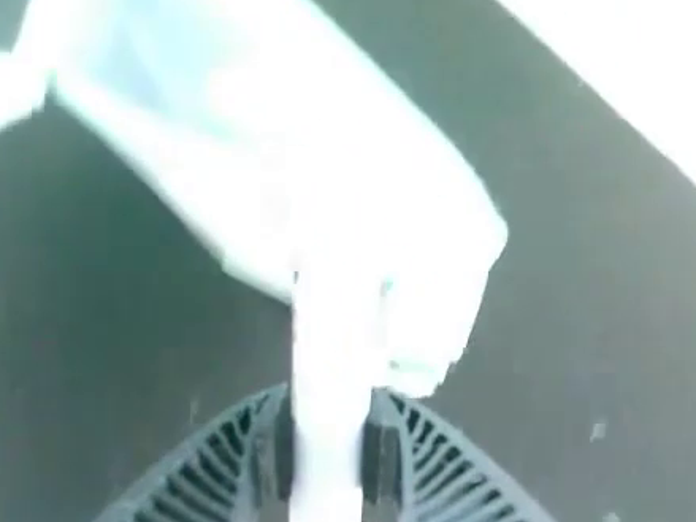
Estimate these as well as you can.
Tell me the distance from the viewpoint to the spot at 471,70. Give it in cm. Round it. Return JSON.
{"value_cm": 46}

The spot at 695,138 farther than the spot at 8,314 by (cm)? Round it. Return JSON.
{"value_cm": 13}

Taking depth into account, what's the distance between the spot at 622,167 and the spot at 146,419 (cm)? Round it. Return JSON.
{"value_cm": 32}

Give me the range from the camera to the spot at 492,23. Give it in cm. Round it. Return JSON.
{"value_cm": 47}

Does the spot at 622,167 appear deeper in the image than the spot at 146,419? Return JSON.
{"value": true}

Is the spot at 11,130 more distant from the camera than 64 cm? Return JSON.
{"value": false}

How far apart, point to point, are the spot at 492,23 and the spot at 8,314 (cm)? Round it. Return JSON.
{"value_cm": 34}

